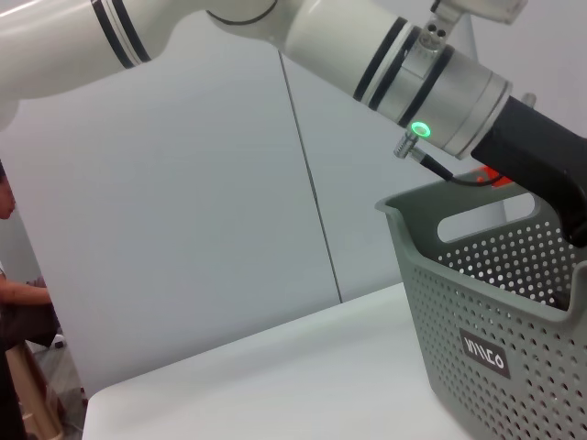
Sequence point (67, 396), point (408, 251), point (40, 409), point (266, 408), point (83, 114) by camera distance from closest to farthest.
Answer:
point (408, 251), point (266, 408), point (83, 114), point (40, 409), point (67, 396)

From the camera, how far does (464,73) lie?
1.206ft

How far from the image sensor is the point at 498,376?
0.379 metres

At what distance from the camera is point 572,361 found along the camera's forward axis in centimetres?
30.1

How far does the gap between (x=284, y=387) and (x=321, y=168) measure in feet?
1.116

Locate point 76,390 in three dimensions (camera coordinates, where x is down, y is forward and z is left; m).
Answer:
(0.749, 2.502, 0.991)

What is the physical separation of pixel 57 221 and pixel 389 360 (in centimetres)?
46.7

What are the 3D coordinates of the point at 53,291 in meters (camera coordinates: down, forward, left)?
(0.093, 0.758, 0.332)

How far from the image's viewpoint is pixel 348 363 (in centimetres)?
64.4

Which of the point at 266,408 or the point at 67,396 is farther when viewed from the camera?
the point at 67,396

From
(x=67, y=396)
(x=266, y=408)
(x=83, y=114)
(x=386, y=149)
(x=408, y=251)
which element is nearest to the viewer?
(x=408, y=251)

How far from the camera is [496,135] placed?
0.371 meters

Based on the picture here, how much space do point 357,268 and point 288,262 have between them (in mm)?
113

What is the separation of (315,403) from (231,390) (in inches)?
4.75

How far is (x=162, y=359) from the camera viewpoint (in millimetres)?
803

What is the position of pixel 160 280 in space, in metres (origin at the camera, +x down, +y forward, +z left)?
(0.084, 0.792, 0.198)

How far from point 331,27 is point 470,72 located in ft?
0.317

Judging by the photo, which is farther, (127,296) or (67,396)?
(67,396)

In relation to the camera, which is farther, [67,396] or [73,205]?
[67,396]

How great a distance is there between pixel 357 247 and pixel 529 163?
19.86 inches

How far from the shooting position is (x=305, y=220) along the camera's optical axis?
0.840m

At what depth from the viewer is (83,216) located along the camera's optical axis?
75.3 centimetres

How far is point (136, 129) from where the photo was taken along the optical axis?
0.752 meters
